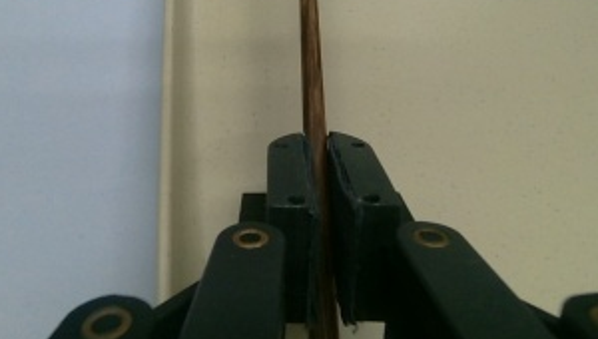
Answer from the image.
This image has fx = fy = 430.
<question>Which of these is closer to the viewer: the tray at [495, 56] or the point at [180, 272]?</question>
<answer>the point at [180, 272]</answer>
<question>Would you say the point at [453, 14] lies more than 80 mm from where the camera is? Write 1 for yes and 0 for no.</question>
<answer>1</answer>
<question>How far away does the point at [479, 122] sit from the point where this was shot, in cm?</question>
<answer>~14.2 cm</answer>
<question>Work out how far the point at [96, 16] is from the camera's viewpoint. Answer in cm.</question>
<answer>~13.9 cm</answer>
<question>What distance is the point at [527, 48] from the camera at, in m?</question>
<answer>~0.163 m</answer>
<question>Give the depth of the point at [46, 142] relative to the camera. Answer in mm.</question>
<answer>~116 mm</answer>
